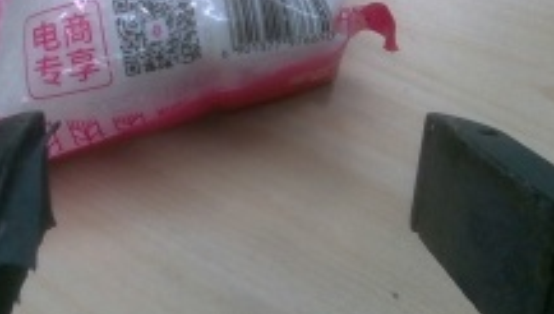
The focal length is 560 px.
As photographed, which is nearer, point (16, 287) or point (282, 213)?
point (16, 287)

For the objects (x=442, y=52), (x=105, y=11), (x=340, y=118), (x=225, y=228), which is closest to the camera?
(x=105, y=11)

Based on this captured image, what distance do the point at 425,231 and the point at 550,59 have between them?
139 millimetres

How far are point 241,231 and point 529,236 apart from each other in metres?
0.096

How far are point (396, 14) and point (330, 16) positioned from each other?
0.252 feet

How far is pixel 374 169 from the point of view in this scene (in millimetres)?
181

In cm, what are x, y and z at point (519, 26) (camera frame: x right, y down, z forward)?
(9.0, -5.0, 22.3)

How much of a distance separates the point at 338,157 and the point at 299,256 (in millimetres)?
37

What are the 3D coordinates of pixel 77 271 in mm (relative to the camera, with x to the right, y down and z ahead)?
(-56, 33, 152)

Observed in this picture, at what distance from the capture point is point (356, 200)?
17.4cm

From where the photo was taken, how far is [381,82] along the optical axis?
0.662ft

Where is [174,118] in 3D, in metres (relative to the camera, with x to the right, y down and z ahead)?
(-0.030, -0.011, 0.162)

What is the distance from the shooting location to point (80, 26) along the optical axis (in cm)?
14.4

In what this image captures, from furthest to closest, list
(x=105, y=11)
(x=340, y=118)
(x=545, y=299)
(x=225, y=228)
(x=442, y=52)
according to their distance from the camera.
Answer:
(x=442, y=52) > (x=340, y=118) > (x=225, y=228) > (x=105, y=11) > (x=545, y=299)

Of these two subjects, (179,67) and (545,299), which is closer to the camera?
(545,299)

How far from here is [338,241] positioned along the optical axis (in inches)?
6.52

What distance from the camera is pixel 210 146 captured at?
0.592 ft

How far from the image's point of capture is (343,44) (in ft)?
0.526

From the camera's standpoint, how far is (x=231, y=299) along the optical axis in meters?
0.153

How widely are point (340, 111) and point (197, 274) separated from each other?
7.5 cm

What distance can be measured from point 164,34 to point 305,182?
63 millimetres

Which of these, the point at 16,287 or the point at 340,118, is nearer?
the point at 16,287

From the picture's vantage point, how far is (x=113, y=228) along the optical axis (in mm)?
161
